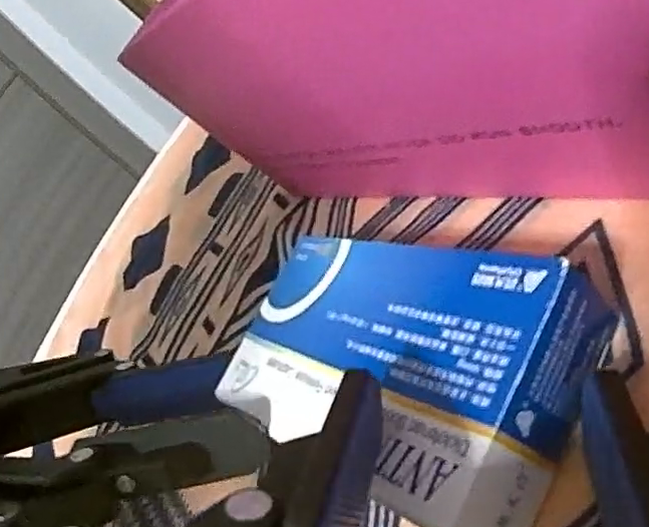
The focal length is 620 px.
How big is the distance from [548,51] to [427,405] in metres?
0.076

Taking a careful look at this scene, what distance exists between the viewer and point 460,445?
0.372 feet

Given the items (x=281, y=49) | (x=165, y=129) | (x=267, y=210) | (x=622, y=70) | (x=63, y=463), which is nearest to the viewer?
(x=622, y=70)

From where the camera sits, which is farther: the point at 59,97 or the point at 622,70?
the point at 59,97

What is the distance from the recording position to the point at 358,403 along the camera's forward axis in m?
0.109

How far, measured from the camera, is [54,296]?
138.4 centimetres

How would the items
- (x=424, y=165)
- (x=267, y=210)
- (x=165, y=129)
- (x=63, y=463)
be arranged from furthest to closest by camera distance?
(x=165, y=129), (x=267, y=210), (x=424, y=165), (x=63, y=463)

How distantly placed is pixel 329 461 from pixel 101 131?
4.886 feet

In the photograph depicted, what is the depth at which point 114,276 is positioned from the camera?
45.1cm

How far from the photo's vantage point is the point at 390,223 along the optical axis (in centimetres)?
22.0

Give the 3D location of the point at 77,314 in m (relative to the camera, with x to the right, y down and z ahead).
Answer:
(-0.205, 0.042, 0.479)

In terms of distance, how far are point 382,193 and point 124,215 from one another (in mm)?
360

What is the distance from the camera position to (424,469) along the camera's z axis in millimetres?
117

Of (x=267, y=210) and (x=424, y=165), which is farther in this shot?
(x=267, y=210)

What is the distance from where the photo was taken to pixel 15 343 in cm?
133.3

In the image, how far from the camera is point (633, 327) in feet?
0.406

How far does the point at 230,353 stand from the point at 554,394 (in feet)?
0.387

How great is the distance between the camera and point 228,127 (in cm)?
25.1

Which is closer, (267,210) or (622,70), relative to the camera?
(622,70)

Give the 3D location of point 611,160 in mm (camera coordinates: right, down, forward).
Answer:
(67, -24, 134)

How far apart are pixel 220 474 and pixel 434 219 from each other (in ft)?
0.347

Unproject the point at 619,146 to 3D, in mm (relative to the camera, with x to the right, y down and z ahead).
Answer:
(66, -27, 127)

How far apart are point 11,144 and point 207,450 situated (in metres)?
1.408
